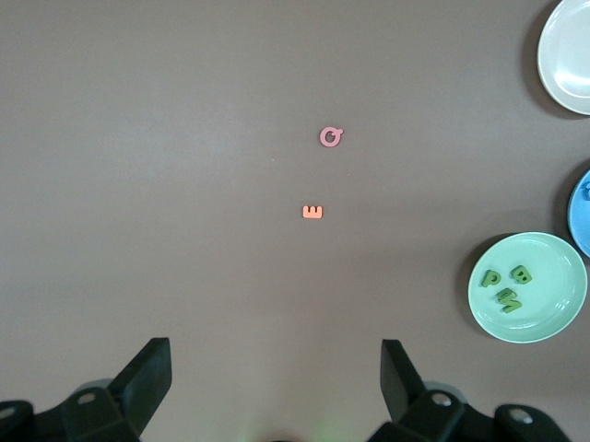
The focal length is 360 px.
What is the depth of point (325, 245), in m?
0.630
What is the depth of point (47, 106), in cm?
60.5
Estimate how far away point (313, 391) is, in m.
0.677
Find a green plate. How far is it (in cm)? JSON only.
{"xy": [554, 303], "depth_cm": 62.5}
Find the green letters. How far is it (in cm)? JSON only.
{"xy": [510, 305], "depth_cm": 62.6}
